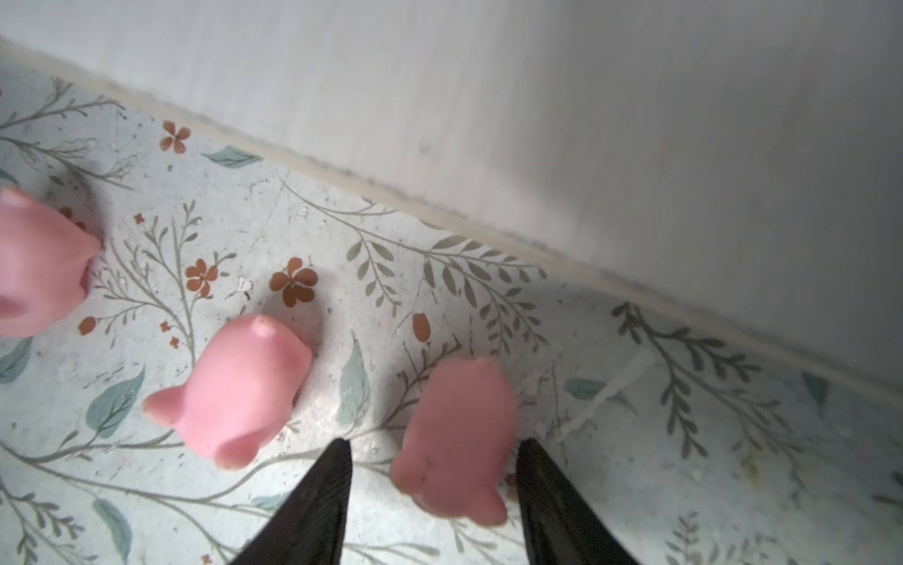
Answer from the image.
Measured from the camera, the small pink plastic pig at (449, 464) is 8.6 centimeters away.
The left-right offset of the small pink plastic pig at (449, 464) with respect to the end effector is 0.5 centimeters right.
